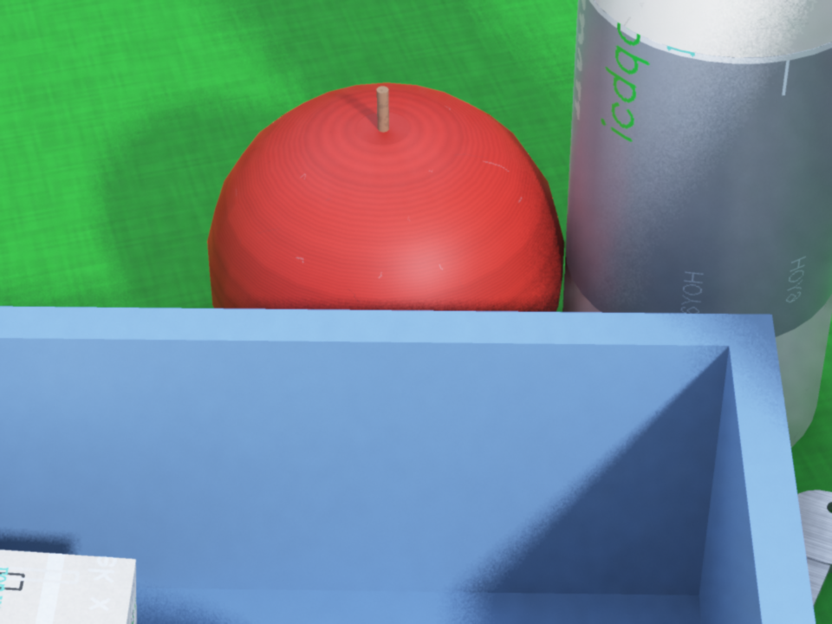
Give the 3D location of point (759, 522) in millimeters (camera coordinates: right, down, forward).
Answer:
(60, 36, 387)

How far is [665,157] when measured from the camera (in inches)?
17.35

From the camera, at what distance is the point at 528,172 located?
0.482 meters

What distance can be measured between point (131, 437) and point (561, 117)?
19.8 cm

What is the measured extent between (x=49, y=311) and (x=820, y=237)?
15.8 centimetres

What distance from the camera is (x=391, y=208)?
0.461 m

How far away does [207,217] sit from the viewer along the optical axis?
566 mm

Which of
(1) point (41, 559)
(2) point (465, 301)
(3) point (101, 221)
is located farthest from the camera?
(3) point (101, 221)

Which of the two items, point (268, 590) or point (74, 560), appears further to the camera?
point (268, 590)

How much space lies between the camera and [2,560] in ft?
1.384

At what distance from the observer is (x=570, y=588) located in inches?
18.42

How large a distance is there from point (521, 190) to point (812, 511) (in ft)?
0.312

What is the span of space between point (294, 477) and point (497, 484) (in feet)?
0.134

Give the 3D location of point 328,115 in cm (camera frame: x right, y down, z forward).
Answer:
(-1.9, -4.2, 48.0)

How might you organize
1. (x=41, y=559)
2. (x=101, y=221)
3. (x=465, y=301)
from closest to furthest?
(x=41, y=559) < (x=465, y=301) < (x=101, y=221)

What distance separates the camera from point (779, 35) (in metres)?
0.418

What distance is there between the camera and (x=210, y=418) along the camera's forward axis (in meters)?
0.436

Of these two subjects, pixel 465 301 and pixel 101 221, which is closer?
pixel 465 301

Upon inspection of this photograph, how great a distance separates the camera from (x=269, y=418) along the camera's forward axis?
43.6 cm

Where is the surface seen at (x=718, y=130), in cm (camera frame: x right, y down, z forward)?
(5.9, -3.5, 43.3)

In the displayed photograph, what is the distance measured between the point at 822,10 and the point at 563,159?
170mm

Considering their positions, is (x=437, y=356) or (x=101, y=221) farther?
(x=101, y=221)

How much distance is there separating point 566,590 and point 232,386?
0.292 ft
